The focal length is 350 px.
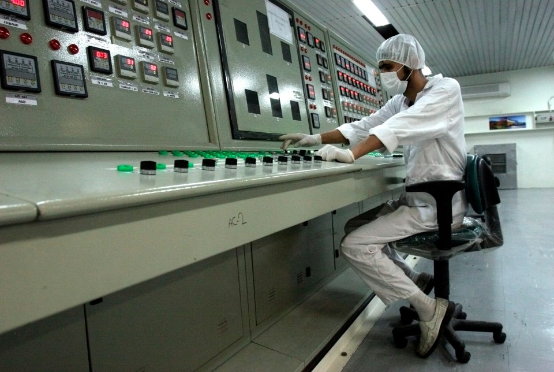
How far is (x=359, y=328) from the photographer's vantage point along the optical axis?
178 centimetres

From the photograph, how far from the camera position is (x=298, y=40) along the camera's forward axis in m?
2.12

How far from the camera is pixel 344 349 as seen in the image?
159cm

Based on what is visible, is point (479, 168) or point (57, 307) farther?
point (479, 168)

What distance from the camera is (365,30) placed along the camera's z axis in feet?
16.8

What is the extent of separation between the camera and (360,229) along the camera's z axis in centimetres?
155

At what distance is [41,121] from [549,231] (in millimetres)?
4489

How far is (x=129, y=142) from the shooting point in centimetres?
108

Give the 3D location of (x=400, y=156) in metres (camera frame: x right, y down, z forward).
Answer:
(0.93, -0.22, 2.61)

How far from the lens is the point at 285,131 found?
73.0 inches

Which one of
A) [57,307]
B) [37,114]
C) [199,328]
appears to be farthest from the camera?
[199,328]

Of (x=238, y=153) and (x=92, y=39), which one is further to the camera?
(x=238, y=153)

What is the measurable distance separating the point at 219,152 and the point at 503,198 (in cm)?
677

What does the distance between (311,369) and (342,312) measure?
0.45 m

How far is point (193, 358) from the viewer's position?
4.23 ft

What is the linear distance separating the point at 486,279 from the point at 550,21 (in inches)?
178

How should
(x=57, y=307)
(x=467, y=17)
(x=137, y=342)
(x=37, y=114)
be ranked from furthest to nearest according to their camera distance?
(x=467, y=17)
(x=137, y=342)
(x=37, y=114)
(x=57, y=307)

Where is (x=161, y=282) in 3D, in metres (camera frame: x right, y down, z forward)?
(-0.39, 0.33, 1.18)

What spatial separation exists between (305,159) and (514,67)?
8548 mm

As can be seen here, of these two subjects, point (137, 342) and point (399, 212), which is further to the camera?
point (399, 212)

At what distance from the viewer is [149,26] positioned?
1201 millimetres

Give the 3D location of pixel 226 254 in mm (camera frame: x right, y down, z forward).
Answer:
(-211, 286, 1447)

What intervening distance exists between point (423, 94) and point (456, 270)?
1.56 m
